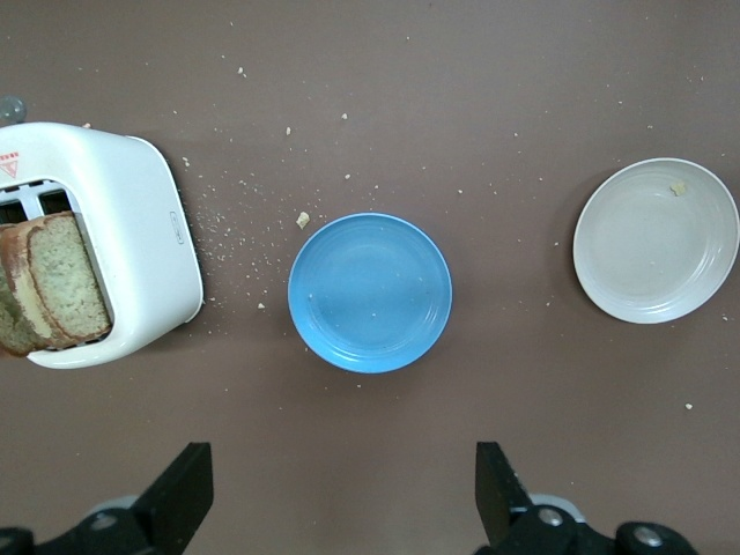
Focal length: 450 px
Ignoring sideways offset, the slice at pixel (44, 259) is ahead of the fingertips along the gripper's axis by 21.1 centimetres.
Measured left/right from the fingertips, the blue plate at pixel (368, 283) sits 0.2 centimetres right.
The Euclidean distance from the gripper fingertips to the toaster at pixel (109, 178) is 36.7 centimetres.
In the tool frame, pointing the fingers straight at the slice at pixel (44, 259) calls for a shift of 26.5 centimetres left and 6.3 centimetres up.
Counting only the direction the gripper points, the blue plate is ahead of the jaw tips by 39.5 centimetres.
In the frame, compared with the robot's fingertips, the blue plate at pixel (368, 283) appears higher.
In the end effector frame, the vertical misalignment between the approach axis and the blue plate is 2.6 centimetres up.
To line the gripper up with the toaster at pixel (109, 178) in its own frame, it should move 23.1 centimetres left and 13.5 centimetres up.
